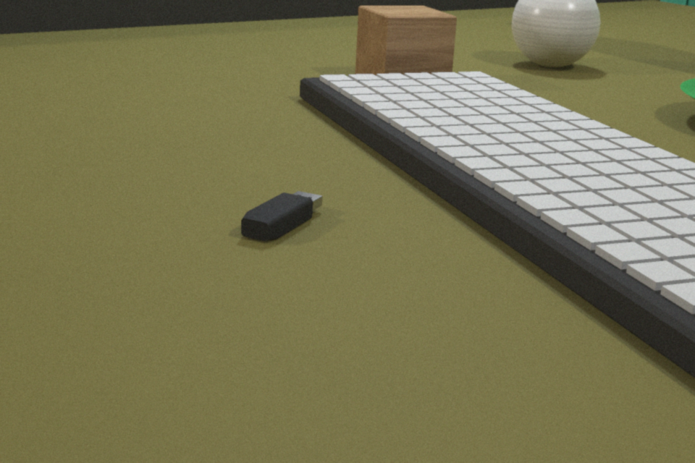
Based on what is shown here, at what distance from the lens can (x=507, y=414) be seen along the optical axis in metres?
0.28

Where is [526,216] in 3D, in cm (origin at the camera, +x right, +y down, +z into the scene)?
(7.0, -0.6, 40.1)

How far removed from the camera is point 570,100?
681 mm

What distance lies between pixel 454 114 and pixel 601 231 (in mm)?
183

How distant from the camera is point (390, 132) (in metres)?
0.52

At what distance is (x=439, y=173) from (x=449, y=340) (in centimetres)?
14.8

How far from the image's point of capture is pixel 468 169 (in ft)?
1.49

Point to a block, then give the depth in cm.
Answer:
(404, 40), 66.6 cm

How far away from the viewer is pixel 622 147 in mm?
504

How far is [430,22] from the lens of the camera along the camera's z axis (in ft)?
2.19

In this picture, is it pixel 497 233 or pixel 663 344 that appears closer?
pixel 663 344

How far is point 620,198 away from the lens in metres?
0.42

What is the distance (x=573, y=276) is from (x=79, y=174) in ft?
0.77

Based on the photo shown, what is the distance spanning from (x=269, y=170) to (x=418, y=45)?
0.22 meters

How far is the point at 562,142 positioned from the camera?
503 mm

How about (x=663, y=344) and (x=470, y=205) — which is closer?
(x=663, y=344)

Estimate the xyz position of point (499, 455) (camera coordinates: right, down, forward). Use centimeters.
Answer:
(3.9, 5.7, 26.2)

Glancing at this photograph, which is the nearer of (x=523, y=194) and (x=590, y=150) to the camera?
(x=523, y=194)
